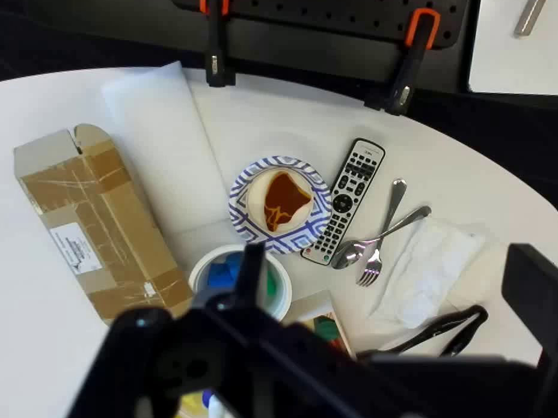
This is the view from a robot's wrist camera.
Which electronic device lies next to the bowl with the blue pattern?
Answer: A remote control
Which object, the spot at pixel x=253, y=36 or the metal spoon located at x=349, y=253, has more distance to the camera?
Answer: the metal spoon located at x=349, y=253
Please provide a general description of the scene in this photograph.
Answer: Various household items are spread across a white table with a curved edge, viewed from above. They include a cardboard box, a patterned bowl, a remote control, cutlery and some crumpled white material. Dark, out-of-focus equipment covers part of the lower foreground.
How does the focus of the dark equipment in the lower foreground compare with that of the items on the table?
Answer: The dark equipment in the foreground is blurred, whereas the items on the table are sharper.
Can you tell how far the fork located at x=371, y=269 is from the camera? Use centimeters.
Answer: ~72.1 cm
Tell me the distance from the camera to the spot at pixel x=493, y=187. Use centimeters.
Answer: ~67.7 cm
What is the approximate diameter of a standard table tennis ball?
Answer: A standard table tennis ball is approximately 40 millimetres in diameter.
